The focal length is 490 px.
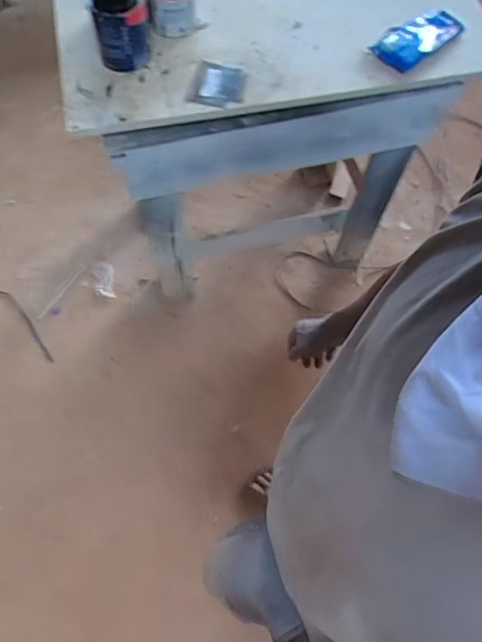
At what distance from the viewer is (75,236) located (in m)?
1.686

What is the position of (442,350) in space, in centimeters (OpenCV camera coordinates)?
(10.5, 1.5, 25.5)

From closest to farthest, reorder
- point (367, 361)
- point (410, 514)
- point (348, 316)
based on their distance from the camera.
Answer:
1. point (410, 514)
2. point (367, 361)
3. point (348, 316)

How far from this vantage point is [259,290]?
167.7 centimetres

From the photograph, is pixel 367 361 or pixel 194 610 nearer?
pixel 367 361

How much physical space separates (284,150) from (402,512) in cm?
95.1

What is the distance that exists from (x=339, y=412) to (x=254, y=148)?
76.9 centimetres

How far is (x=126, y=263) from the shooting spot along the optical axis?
1642 millimetres

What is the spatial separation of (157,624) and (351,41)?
151.1 cm

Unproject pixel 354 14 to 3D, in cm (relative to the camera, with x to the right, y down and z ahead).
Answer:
(26.9, -72.5, 114.3)

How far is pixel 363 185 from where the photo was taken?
130.3 cm

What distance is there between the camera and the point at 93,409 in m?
1.469

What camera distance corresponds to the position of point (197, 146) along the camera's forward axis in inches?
39.53

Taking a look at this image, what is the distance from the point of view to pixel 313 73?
3.403ft

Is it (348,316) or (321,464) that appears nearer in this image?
(321,464)

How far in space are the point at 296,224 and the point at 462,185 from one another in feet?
2.551

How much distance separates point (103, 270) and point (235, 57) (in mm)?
860

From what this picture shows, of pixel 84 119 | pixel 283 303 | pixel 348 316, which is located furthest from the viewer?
pixel 283 303

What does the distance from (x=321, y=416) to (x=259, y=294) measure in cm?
120.0

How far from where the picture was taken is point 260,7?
1138 millimetres

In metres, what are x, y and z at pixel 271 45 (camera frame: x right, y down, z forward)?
(0.065, -0.598, 1.049)

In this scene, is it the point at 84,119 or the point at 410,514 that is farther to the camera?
the point at 84,119

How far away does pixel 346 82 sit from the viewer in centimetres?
106.3
